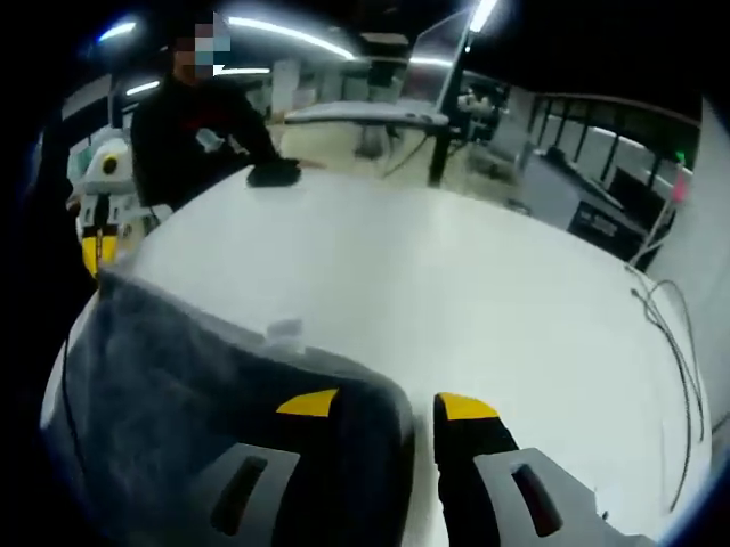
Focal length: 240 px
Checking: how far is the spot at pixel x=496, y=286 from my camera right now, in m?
0.237m
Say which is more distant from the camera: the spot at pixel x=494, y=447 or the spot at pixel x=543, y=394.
the spot at pixel x=543, y=394
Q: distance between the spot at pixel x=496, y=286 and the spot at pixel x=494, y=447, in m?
0.203m
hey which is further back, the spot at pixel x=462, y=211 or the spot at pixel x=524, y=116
the spot at pixel x=524, y=116
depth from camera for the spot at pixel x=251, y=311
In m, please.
0.177m
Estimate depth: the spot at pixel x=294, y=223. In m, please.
0.278m
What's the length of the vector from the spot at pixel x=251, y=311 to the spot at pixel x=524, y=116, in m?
4.727m
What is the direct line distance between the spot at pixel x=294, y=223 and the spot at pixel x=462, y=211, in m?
0.254m
